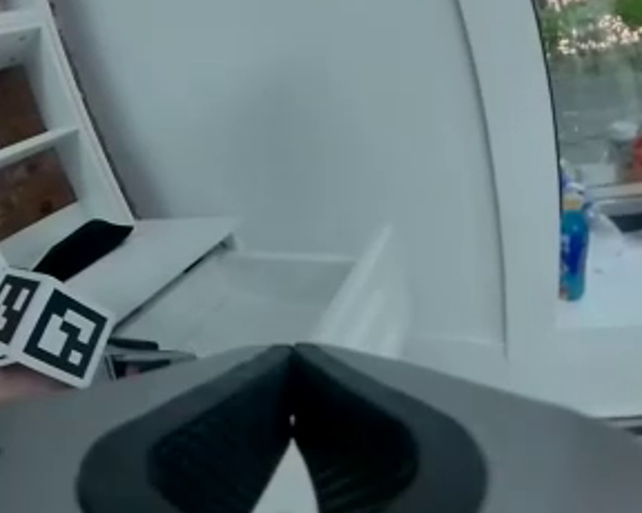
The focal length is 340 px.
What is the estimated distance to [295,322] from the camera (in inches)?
18.71

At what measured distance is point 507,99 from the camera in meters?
0.398

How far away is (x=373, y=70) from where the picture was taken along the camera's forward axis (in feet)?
1.493

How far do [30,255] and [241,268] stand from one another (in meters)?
0.599

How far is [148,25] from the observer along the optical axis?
0.552 meters

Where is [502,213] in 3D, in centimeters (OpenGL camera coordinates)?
(28.6, 5.8, -49.8)

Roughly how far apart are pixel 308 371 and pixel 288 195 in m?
0.580

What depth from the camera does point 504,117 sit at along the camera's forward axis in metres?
0.414

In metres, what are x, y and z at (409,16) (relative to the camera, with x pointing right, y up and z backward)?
(0.132, 0.329, -0.389)

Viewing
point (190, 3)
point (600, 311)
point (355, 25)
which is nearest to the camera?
point (355, 25)

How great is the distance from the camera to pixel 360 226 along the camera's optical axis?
63.6 cm

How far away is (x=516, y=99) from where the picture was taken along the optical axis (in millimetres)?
393

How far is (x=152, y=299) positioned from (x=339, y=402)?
43.6cm

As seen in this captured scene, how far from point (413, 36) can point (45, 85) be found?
78.5 centimetres

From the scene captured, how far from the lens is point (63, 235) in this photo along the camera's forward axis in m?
0.742

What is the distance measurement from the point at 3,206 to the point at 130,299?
2.122 feet

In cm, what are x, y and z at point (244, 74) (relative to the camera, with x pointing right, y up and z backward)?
(-14.0, 32.6, -54.0)

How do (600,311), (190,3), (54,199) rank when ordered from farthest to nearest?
(54,199)
(600,311)
(190,3)

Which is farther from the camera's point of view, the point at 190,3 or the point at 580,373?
the point at 580,373

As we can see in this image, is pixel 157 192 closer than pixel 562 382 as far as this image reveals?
No

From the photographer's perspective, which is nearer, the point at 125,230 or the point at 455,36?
the point at 455,36

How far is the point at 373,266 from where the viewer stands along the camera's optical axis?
13.95 inches

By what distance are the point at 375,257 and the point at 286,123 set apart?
336mm
